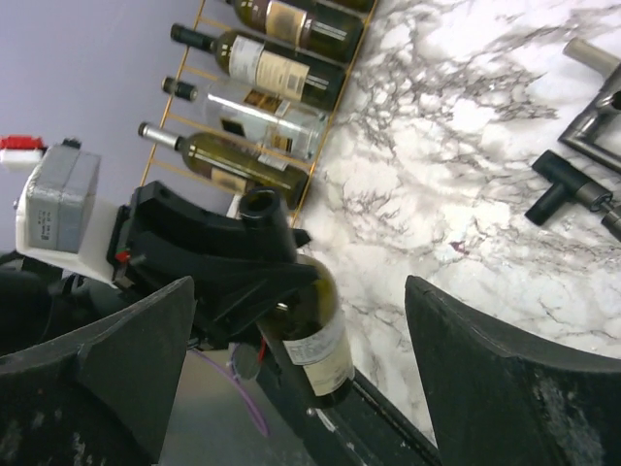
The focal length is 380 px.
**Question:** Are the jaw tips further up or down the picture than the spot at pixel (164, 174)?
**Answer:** Down.

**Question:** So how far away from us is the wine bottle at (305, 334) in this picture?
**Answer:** About 30.0 cm.

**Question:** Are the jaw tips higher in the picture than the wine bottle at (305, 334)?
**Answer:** Yes.

